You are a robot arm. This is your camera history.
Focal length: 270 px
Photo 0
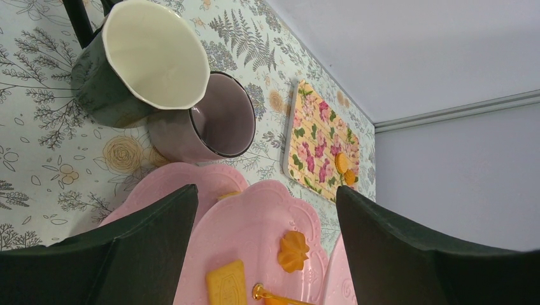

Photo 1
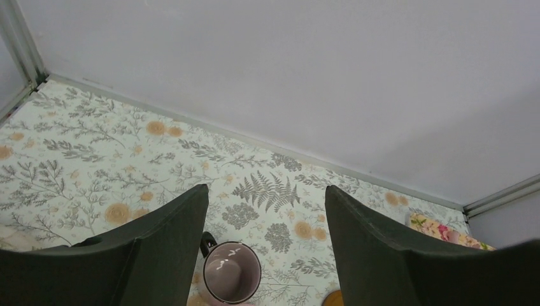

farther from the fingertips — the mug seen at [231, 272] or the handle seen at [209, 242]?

mug

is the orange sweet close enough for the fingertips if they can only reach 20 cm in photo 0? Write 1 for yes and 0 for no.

1

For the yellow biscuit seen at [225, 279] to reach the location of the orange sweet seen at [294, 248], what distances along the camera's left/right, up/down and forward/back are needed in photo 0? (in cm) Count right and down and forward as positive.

(+6.1, -0.4, +6.2)

